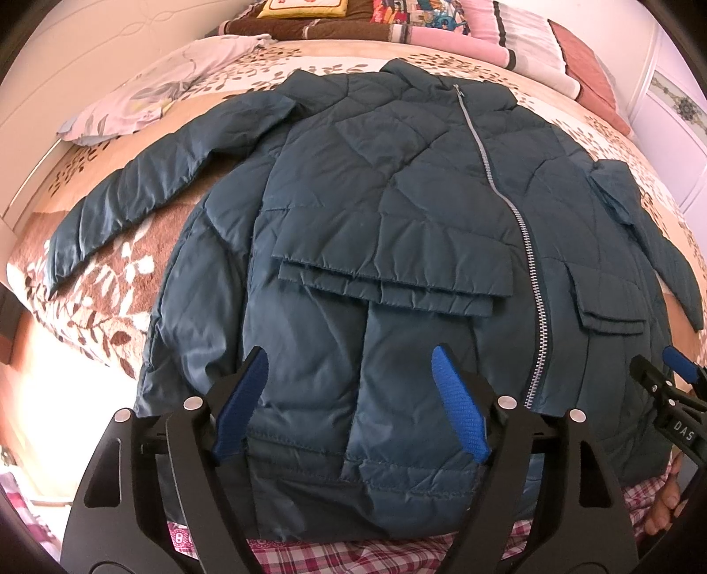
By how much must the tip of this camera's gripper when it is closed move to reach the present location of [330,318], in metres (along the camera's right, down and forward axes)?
(-0.010, -0.015, 0.017)

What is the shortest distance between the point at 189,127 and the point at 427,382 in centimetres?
40.1

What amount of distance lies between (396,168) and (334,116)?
117 mm

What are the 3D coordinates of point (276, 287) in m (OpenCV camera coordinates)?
(-0.042, 0.003, 0.153)

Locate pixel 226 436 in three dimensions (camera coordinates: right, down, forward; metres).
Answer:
(-0.035, 0.044, 0.062)

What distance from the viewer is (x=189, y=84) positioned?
43.5 centimetres

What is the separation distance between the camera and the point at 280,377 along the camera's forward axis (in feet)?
0.47

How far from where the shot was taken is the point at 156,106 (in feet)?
1.20

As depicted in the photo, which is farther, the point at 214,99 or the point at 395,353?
the point at 214,99

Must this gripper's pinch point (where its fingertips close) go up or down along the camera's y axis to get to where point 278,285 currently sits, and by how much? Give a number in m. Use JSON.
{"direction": "up", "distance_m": 0.033}

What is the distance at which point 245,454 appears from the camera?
0.13 meters

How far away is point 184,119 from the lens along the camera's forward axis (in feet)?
1.14

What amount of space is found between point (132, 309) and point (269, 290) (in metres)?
0.16

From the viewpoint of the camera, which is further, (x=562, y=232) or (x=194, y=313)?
(x=562, y=232)

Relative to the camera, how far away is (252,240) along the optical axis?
17.5 cm

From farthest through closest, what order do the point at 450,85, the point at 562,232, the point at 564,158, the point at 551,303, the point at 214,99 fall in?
the point at 214,99 > the point at 450,85 > the point at 564,158 > the point at 562,232 > the point at 551,303

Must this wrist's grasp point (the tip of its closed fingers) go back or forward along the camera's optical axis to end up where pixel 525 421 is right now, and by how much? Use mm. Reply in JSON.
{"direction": "back", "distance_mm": 73}

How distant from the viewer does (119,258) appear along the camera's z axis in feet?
0.70

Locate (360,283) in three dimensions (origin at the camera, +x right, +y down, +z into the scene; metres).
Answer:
(0.006, 0.001, 0.147)

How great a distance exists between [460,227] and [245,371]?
15.2 centimetres

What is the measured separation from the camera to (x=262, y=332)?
148 millimetres

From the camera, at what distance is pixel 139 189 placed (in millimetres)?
228

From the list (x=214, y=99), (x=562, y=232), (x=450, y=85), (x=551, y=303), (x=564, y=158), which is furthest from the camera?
(x=214, y=99)

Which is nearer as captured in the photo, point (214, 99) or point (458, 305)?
point (458, 305)

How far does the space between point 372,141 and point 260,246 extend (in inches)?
6.32

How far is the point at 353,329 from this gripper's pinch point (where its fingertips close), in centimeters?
2.0

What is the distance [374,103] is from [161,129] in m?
0.37
